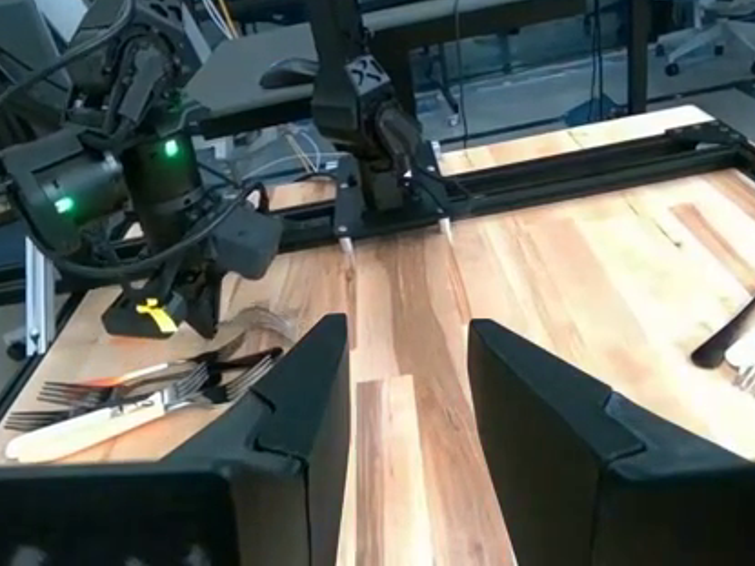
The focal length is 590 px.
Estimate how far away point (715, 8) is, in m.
3.08
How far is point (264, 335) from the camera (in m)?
0.54
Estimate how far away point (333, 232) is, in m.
0.64
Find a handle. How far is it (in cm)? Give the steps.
Position in the image: (68, 437)
Opposite edges: (8, 457), (162, 406)
Span in the image = √((162 − 8)² + (457 − 406)²) = 162 px
Physical span ≈ 12.5 cm
Distance = focal length × physical span / span in the image = 590 × 12.5 / 162 = 45.5 cm
